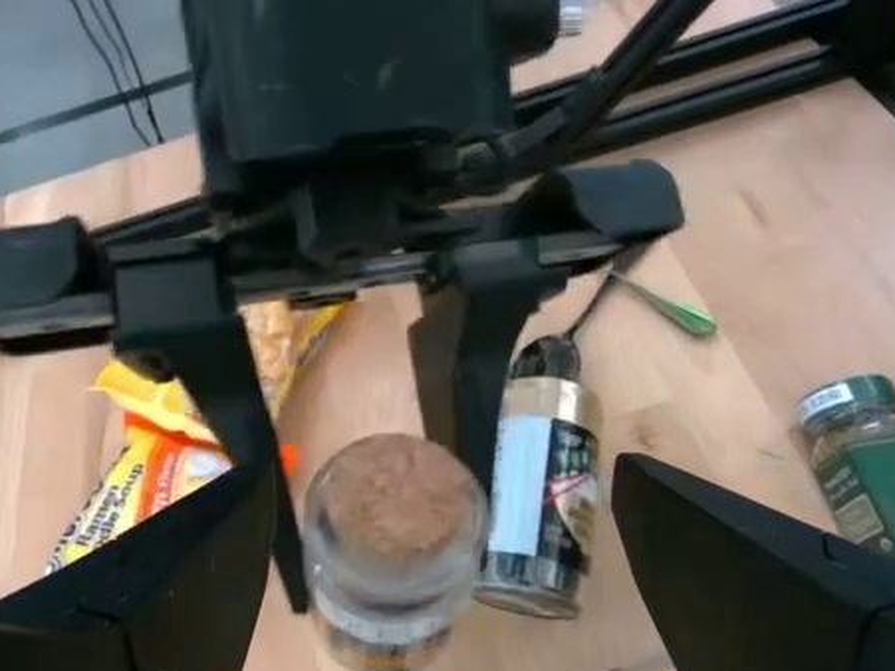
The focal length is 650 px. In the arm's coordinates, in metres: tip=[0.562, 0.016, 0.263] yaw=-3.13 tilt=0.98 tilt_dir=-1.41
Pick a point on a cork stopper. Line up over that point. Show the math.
Cork stopper: pixel (399, 489)
Where the gripper would land: (457, 526)
Gap right in the picture ≈ -0.012 m
Gap up in the picture ≈ 0.009 m
Picture right, in the arm's axes = (cos(yaw), sin(yaw)) = (cos(-3.13), sin(-3.13)) = (-1.000, -0.012)
Picture up, in the arm's axes = (-sin(yaw), cos(yaw)) = (0.012, -1.000)
Move = gap right · picture right + gap up · picture up = -0.012 · (-1.000, -0.012) + 0.009 · (0.012, -1.000) = (0.012, -0.009) m
Goal = tip + move = (0.562, 0.016) + (0.012, -0.009) = (0.574, 0.007) m
Distance to move = √(0.012² + (-0.009)²) = 0.015 m
Lined up before moving (within 0.02 m)? 0.015 < 0.02, so yes
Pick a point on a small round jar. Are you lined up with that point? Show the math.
Small round jar: pixel (395, 529)
Where the gripper would land: (457, 526)
Gap right in the picture ≈ -0.012 m
Gap up in the picture ≈ 0.000 m
Picture right, in the arm's axes = (cos(yaw), sin(yaw)) = (cos(-3.13), sin(-3.13)) = (-1.000, -0.012)
Picture up, in the arm's axes = (-sin(yaw), cos(yaw)) = (0.012, -1.000)
Move = gap right · picture right + gap up · picture up = -0.012 · (-1.000, -0.012) + 0.000 · (0.012, -1.000) = (0.012, 0.000) m
Goal = tip + move = (0.562, 0.016) + (0.012, 0.000) = (0.574, 0.016) m
Distance to move = √(0.012² + 0.000²) = 0.012 m
Lined up (within 0.02 m)? 0.012 < 0.02, so yes
